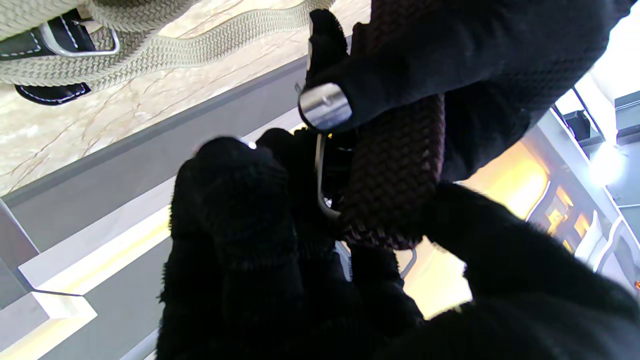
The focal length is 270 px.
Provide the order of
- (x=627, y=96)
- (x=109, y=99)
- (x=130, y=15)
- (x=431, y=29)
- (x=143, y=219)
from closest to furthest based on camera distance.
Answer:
1. (x=431, y=29)
2. (x=130, y=15)
3. (x=109, y=99)
4. (x=143, y=219)
5. (x=627, y=96)

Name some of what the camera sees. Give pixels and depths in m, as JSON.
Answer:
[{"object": "beige woven belt", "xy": [202, 50], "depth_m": 0.294}]

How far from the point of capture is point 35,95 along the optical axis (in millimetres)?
185

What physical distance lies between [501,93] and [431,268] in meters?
0.497

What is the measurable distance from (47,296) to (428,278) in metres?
0.566

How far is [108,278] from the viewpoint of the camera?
1.097 feet

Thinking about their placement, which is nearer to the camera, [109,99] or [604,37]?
[604,37]

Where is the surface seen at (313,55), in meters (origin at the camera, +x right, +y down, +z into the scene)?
(-0.003, -0.055, 0.120)

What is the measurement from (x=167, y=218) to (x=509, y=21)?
412 mm

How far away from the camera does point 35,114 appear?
241 mm

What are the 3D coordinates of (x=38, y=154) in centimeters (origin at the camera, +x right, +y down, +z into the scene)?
(-30.9, -2.8, 29.5)

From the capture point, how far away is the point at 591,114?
1560mm

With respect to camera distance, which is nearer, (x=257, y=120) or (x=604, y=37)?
(x=604, y=37)

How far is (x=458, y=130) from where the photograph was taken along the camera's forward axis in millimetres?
112

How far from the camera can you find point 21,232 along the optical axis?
318 millimetres

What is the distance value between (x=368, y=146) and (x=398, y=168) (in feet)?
0.046

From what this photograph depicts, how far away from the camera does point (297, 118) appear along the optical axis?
1.695 ft

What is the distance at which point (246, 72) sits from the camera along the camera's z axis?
46.4cm
